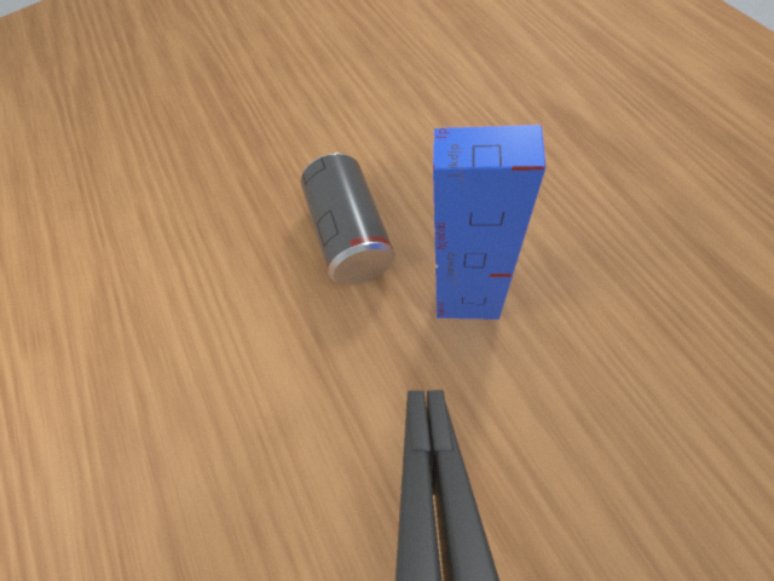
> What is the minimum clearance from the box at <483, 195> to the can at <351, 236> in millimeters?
46 mm
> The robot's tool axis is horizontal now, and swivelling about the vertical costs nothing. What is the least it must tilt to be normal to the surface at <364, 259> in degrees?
0°
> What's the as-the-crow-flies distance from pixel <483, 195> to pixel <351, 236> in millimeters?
169 mm
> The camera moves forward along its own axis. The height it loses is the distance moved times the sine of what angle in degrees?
63°
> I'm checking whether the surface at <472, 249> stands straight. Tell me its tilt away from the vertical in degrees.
0°
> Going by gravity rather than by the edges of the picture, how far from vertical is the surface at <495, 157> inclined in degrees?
90°
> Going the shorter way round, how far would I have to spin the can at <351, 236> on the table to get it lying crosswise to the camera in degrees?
72°
